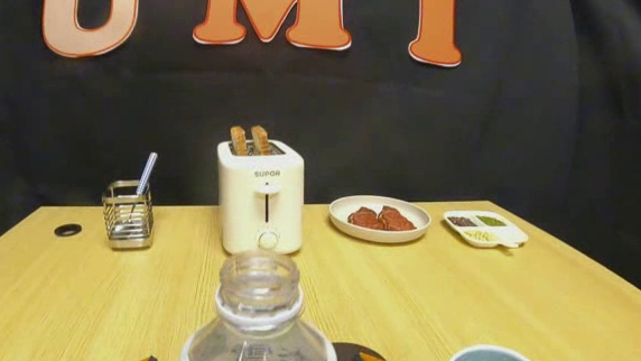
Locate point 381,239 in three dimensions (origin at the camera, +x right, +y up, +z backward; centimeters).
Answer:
(10.0, -10.6, -58.0)

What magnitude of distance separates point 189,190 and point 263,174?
1.078 feet

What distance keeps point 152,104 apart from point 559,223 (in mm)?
1270

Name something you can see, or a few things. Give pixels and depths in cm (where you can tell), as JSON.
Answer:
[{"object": "small divided dish", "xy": [484, 228], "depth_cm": 65.8}, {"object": "white toaster", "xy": [261, 196], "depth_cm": 48.9}, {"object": "wooden table", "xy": [22, 320], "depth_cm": 28.2}, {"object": "round dark coaster", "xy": [356, 359]}, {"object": "wire holder", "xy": [128, 214]}]

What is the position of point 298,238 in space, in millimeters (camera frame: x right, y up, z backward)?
(-31, -97, -535)

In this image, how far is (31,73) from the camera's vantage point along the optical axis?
587 millimetres

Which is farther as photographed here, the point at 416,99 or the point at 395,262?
the point at 416,99

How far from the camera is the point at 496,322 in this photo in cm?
38.9

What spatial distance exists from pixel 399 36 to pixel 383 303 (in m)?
0.671

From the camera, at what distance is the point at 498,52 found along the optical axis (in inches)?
34.36

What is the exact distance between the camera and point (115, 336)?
11.79 inches

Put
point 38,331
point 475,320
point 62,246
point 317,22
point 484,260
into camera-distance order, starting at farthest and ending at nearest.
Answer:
point 317,22 → point 484,260 → point 62,246 → point 475,320 → point 38,331

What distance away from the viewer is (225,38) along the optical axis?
2.242 ft

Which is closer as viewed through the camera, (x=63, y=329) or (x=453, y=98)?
(x=63, y=329)

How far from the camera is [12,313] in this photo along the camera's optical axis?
28.6 centimetres

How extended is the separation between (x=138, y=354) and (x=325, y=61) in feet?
2.296

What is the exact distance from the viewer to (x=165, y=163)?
28.21 inches

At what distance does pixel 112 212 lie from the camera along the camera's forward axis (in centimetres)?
48.5
